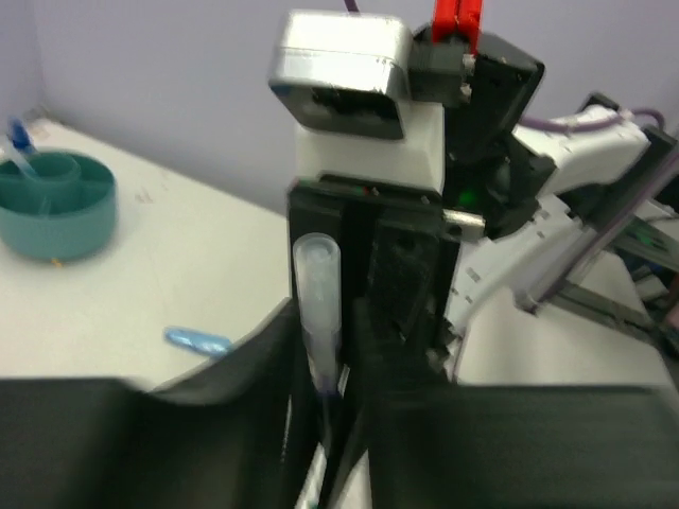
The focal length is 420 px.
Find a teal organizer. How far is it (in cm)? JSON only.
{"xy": [57, 212], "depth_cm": 53.7}
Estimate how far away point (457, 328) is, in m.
0.494
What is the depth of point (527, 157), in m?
0.285
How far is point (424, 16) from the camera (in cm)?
58.6
